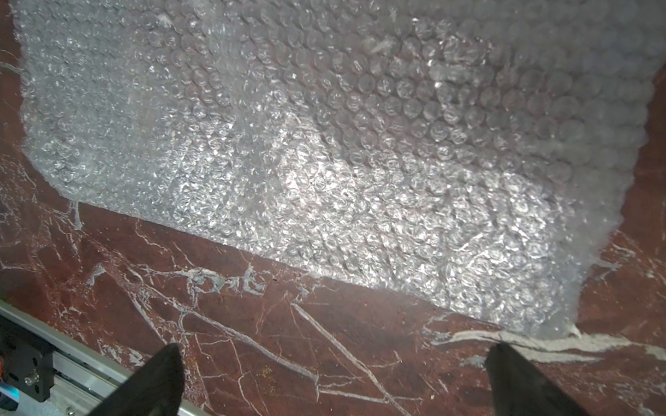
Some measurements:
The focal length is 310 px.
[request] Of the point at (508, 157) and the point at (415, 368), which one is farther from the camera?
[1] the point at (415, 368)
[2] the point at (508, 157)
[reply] 1
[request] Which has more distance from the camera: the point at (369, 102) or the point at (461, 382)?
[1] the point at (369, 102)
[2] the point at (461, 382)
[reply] 2
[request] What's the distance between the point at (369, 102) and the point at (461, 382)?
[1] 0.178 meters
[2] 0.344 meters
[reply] 1
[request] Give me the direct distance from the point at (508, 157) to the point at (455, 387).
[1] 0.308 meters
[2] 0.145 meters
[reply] 2
